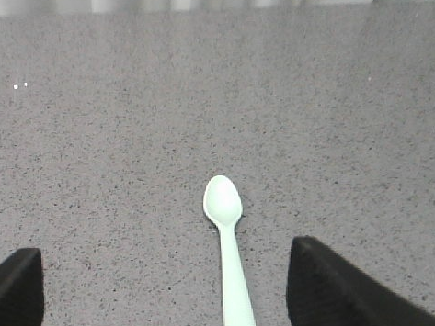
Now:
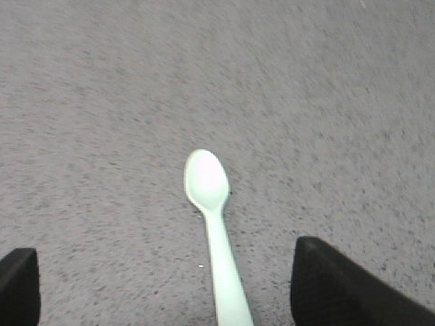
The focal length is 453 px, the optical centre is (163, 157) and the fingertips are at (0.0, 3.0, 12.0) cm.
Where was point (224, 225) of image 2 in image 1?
[235, 240]
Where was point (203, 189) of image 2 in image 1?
[220, 207]
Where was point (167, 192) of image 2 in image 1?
[187, 208]
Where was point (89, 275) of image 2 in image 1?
[111, 266]
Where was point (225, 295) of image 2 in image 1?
[232, 297]
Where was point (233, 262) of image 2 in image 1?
[241, 271]
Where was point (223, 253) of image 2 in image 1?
[232, 262]
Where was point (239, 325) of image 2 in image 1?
[242, 323]
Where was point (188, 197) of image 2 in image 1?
[206, 213]
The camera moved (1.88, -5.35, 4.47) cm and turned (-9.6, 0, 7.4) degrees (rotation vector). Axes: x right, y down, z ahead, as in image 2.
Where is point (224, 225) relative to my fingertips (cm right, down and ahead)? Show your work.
Match in image 1: (235, 240)
Lens distortion: small
Without the rotation = (235, 240) rotated by (9.6, 0, -7.4) degrees = (239, 154)
Disparity in y = 154 - 225 = -71 px
Pixels from centre = 154 - 157 = -3 px
Depth = (focal length · move down - pixels from centre · move ahead) / disparity = (453 · (-5.35) - (-3) · 4.47) / (-71) = (-2423.55 - (-13.41)) / (-71) = -2410.14 / (-71) = 33.9 cm
Right of the camera = (x - centre x) · depth / focal length = (224 - 163) · 33.9 / 453 = 4.6 cm
Down from the camera = (y - centre y) · depth / focal length = (225 - 157) · 33.9 / 453 = 5.1 cm
Offset = (right, down, depth) - fingertips = (4.6, 5.1, 33.9) - (0.0, 3.0, 12.0) = (4.6, 2.1, 21.9) cm
Would the fingertips close on that exact spot? no
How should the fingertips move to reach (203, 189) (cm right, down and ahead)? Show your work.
Match in image 1: (220, 207)
Lens distortion: small
Without the rotation = (220, 207) rotated by (9.6, 0, -7.4) degrees = (221, 123)
Disparity in y = 123 - 189 = -66 px
Pixels from centre = 123 - 157 = -34 px
Depth = (focal length · move down - pixels from centre · move ahead) / disparity = (453 · (-5.35) - (-34) · 4.47) / (-66) = (-2423.55 - (-151.98)) / (-66) = -2271.57 / (-66) = 34.4 cm
Right of the camera = (x - centre x) · depth / focal length = (203 - 163) · 34.4 / 453 = 3.0 cm
Down from the camera = (y - centre y) · depth / focal length = (189 - 157) · 34.4 / 453 = 2.4 cm
Offset = (right, down, depth) - fingertips = (3.0, 2.4, 34.4) - (0.0, 3.0, 12.0) = (3.0, -0.6, 22.4) cm
Would the fingertips close on that exact spot? no
